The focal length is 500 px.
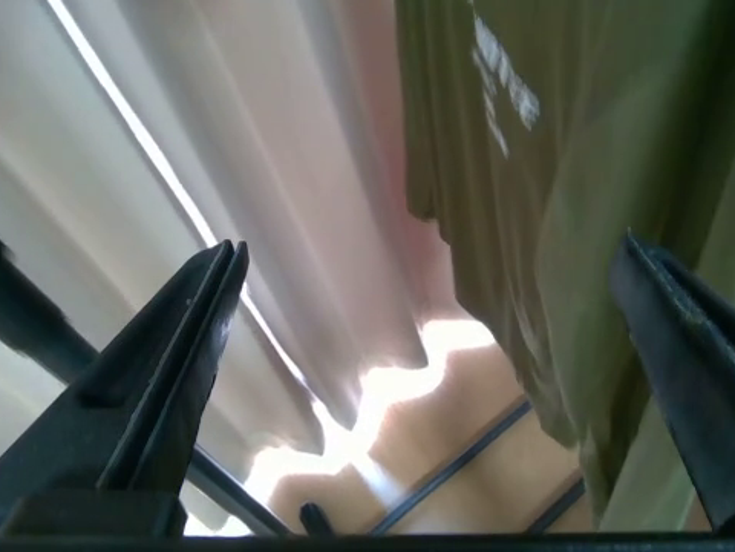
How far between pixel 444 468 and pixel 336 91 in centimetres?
68.4

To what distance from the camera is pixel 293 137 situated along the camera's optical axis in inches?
22.61

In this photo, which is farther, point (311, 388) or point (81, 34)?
point (311, 388)

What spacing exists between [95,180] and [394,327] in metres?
0.52

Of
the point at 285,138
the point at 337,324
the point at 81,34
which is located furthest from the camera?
the point at 337,324

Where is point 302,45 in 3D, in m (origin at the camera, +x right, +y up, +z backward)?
(-0.068, 0.244, -0.525)

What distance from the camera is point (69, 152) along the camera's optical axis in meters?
0.47

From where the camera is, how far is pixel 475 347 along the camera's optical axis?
40.85 inches

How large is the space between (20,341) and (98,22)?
0.961 feet

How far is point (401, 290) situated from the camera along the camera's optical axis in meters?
0.84

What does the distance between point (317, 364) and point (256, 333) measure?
13.7cm

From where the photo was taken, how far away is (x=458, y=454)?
91.9 centimetres

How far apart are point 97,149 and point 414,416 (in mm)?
728

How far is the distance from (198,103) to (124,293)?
0.23 meters

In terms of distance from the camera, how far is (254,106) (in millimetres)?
533

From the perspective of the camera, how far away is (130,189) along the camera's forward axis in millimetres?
508

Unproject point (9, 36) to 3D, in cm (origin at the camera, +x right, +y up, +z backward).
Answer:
(-28.1, 18.9, -40.0)

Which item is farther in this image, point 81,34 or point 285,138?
point 285,138

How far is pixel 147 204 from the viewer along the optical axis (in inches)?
20.58

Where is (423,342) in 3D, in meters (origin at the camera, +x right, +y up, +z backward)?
(0.108, -0.127, -0.951)

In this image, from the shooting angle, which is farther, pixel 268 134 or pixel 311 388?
pixel 311 388

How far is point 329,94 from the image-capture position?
1.874 ft

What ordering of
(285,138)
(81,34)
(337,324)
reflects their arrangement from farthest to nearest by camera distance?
(337,324), (285,138), (81,34)
